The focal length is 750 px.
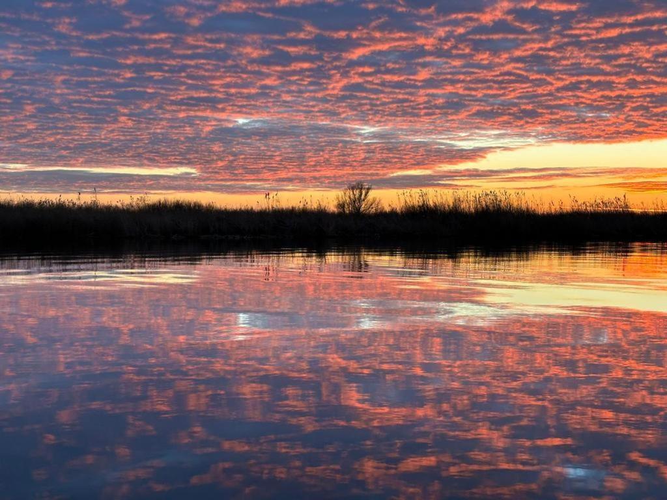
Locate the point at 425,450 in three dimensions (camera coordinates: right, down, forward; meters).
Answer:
(0.44, 0.97, 3.63)

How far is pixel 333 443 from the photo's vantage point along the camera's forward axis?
373 centimetres

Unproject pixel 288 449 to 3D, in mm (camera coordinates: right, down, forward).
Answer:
(-220, 968, 3633)

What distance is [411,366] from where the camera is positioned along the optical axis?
542cm

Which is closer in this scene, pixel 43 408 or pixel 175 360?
pixel 43 408

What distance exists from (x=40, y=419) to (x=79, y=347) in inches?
81.6

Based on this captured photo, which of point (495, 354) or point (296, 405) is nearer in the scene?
point (296, 405)

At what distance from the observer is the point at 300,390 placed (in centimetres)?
473

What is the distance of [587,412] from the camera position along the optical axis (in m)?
4.24

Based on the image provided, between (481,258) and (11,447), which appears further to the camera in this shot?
(481,258)

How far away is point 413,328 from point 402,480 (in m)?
3.83

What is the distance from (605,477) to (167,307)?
236 inches

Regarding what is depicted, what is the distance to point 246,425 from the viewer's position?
4.00 metres

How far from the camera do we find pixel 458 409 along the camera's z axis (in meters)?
4.30

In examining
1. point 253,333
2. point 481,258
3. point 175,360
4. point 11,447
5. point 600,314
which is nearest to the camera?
point 11,447

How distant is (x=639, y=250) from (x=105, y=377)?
20882mm

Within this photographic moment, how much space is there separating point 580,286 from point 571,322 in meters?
3.98

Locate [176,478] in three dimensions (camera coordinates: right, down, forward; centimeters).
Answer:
(-68, 100, 327)

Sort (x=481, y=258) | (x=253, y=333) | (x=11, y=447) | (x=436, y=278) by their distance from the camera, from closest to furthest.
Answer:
(x=11, y=447)
(x=253, y=333)
(x=436, y=278)
(x=481, y=258)

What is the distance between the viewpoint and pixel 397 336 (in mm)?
6613

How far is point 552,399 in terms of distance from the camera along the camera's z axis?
4.51 m

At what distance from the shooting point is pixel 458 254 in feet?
65.4

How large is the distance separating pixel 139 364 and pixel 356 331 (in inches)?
85.7
